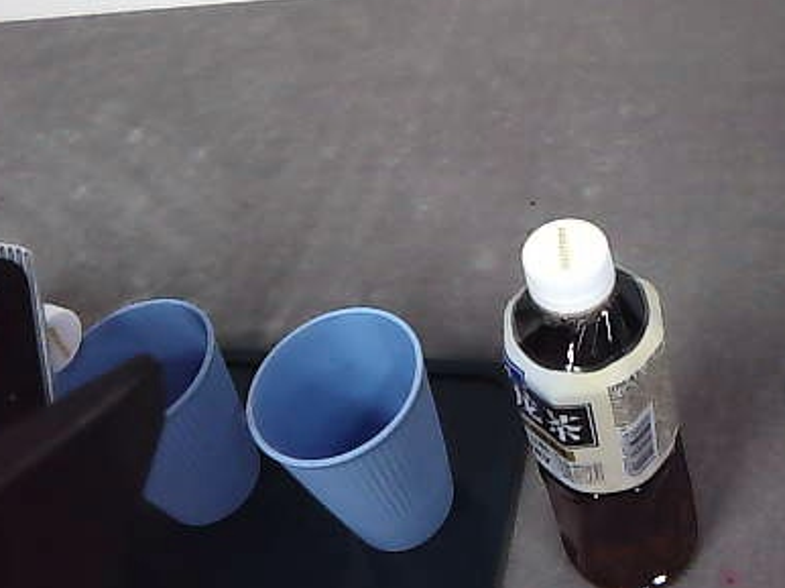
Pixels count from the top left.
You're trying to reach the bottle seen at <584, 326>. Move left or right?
Right
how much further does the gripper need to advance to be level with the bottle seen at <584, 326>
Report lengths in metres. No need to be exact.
Roughly 0.17 meters
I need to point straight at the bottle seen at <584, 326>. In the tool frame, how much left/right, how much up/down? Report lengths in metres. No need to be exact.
0.04 meters right / 0.10 meters down
